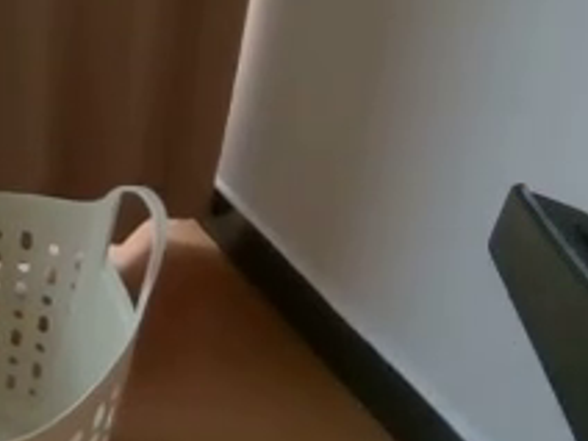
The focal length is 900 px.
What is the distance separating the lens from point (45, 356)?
3.390 ft

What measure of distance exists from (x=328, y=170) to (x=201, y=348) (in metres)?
0.31

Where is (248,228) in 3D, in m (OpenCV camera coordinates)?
(-0.080, 0.015, 1.466)

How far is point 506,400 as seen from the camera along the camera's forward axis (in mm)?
1106

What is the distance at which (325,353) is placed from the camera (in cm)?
134.6

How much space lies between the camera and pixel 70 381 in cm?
100.8

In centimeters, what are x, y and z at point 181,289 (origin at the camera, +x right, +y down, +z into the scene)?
(-18.3, 11.1, 142.7)

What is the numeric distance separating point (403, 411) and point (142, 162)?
54.9 cm

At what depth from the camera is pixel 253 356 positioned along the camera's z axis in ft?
4.37

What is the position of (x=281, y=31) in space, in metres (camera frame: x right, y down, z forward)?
(-0.026, -0.270, 1.339)

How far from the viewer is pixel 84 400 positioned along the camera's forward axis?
72.5 cm

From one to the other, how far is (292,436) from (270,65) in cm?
54.1

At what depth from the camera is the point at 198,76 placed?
1.39 metres

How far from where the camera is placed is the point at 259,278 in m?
1.46

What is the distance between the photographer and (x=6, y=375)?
1.06 m
